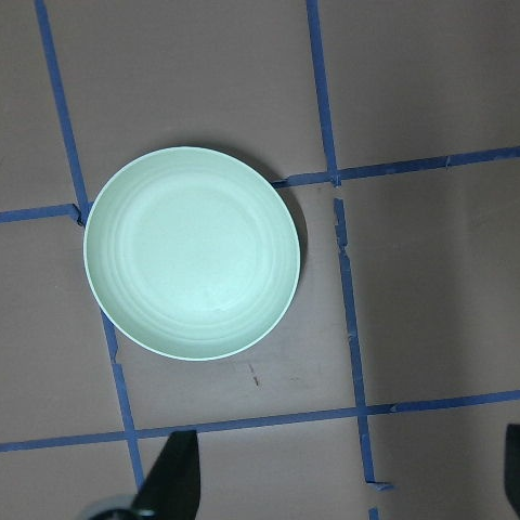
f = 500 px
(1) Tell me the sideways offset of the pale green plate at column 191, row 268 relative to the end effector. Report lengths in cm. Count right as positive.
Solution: -12.9
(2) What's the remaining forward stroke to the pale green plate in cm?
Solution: 32.7
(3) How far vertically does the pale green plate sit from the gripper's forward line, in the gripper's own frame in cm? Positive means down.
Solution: -1.5
